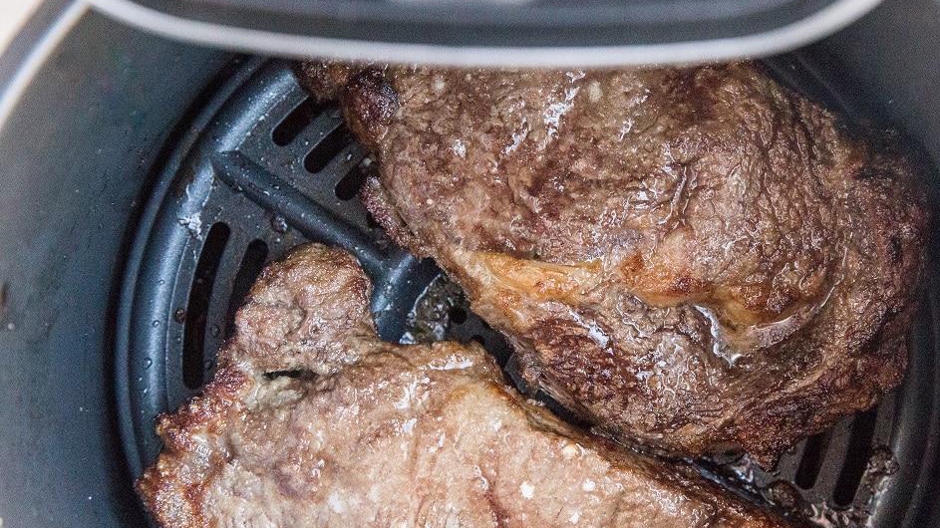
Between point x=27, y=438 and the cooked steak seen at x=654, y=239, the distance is 6.2 inches.
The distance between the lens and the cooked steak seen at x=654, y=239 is 11.5 inches.
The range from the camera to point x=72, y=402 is 12.8 inches.
